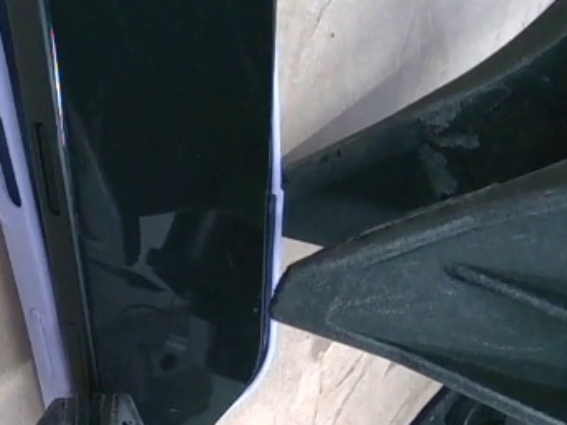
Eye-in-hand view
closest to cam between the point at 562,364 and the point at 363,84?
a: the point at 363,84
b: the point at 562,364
b
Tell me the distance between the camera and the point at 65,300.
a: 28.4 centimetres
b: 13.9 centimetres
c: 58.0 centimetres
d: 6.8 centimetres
b
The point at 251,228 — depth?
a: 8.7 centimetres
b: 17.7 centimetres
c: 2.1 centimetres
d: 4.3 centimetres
b
